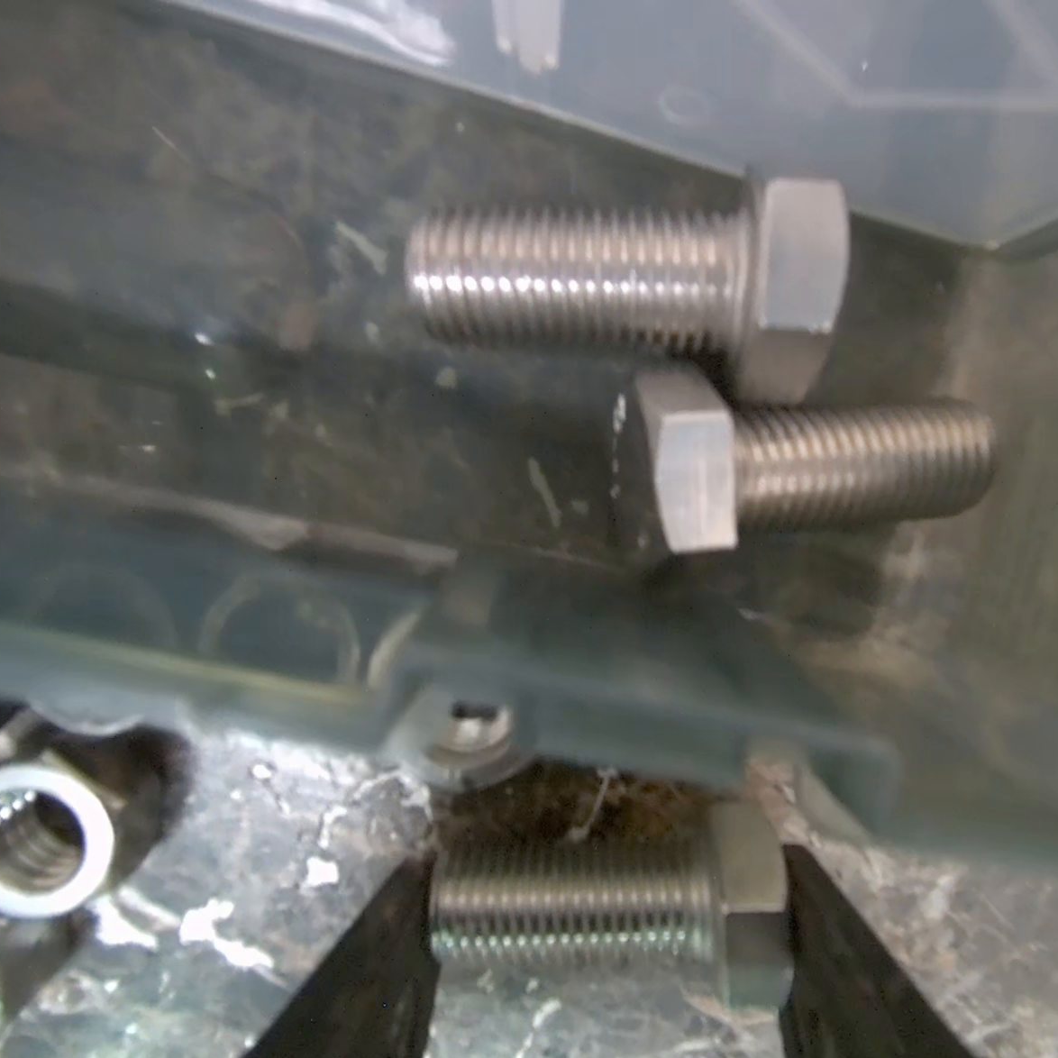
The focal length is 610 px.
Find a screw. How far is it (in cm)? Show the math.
Pixel: (688, 283)
Edge pixels: (406, 284), (843, 291)
Apparent size = sqrt((843 - 406)^2 + (291 - 284)^2) = 437 px
Real size: about 5.0 cm
Distance = focal length * real size / apparent size = 610 * 5.0 / 437 = 7.0 cm
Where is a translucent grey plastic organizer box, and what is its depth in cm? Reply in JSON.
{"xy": [129, 475], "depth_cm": 8.4}
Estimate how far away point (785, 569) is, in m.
0.10
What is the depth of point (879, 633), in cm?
9.9
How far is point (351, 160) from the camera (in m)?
0.08
